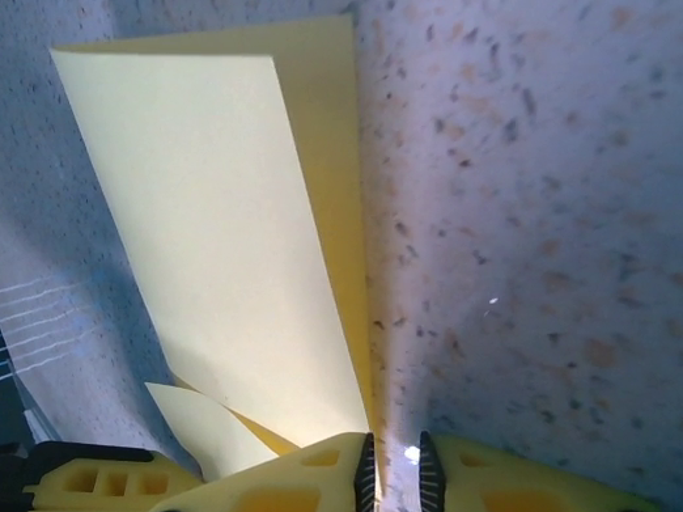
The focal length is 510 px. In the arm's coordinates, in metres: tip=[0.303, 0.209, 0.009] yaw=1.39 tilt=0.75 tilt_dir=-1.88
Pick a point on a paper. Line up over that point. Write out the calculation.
Paper: at (237, 242)
Spot straight below the gripper: (415, 444)
Gap right in the image ~ -0.038 m
Gap up in the image ~ 0.035 m
Image right, in the arm's axes = (cos(yaw), sin(yaw)) = (cos(1.39), sin(1.39)) = (0.180, 0.984)
Image up, in the arm's axes = (-sin(yaw), cos(yaw)) = (-0.984, 0.180)
Move = gap right * image right + gap up * image up = -0.038 * (0.180, 0.984) + 0.035 * (-0.984, 0.180) = (-0.041, -0.031) m
Target = tip + move = (0.303, 0.209) + (-0.041, -0.031) = (0.262, 0.178) m
Distance to move = sqrt((-0.041)**2 + (-0.031)**2) = 0.051 m
Lined up before moving (within 0.02 m)? 0.051 >= 0.02, so no
